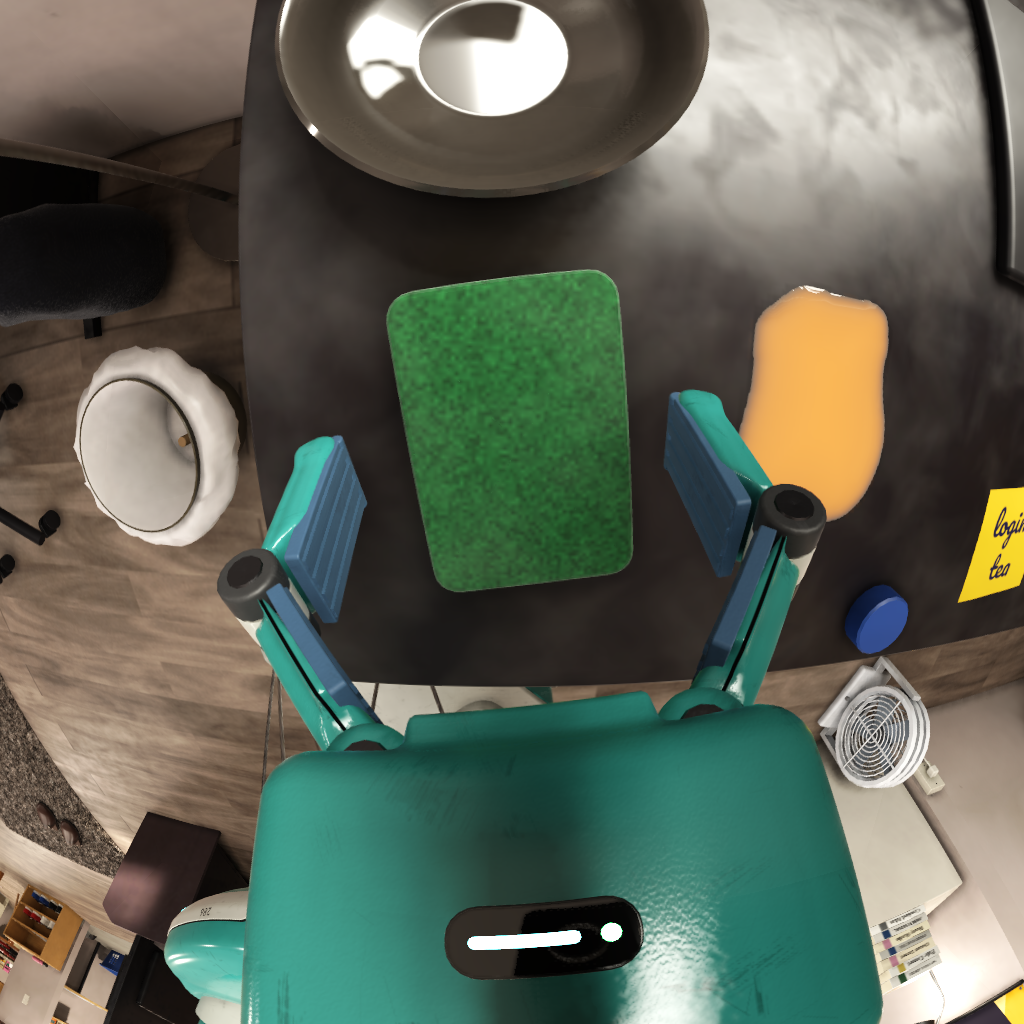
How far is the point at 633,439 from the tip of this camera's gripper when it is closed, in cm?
6.4

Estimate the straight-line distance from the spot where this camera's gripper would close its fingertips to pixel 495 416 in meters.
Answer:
0.016

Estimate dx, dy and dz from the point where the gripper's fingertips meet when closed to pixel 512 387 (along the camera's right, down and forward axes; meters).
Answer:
(0.001, -0.020, 0.006)

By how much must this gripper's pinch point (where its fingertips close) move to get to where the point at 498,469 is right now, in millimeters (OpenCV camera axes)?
(-3, 2, 15)

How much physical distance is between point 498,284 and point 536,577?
90 millimetres

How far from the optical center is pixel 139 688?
125.1 cm

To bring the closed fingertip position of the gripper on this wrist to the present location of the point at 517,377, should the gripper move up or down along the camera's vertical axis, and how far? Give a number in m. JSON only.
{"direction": "up", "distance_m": 0.022}

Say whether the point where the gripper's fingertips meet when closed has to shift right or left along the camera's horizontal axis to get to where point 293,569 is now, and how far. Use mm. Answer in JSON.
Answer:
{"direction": "left", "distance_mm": 46}

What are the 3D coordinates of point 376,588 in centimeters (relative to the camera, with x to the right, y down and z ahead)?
(-5.5, 3.1, 20.3)

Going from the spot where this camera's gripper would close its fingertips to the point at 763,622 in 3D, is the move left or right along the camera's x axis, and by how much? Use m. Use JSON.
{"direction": "right", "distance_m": 0.045}

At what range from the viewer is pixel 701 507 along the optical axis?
11.6 centimetres

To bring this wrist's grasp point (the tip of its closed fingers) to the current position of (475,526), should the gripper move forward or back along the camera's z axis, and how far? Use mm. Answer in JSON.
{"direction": "forward", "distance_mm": 22}

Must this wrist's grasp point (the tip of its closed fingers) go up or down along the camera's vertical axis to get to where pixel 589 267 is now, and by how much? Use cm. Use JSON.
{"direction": "up", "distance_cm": 6.6}

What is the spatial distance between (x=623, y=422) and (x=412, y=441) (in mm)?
61

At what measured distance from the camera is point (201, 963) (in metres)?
0.291

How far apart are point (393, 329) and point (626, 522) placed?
0.090 meters

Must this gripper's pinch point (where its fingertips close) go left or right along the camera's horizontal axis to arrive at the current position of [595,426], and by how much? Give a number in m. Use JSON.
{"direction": "right", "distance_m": 0.024}

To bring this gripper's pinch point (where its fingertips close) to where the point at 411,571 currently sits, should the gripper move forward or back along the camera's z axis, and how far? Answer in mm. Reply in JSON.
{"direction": "forward", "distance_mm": 65}

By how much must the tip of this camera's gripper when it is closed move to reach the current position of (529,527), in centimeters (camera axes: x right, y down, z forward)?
(0.6, 1.9, 2.3)

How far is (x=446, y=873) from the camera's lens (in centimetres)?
4.4
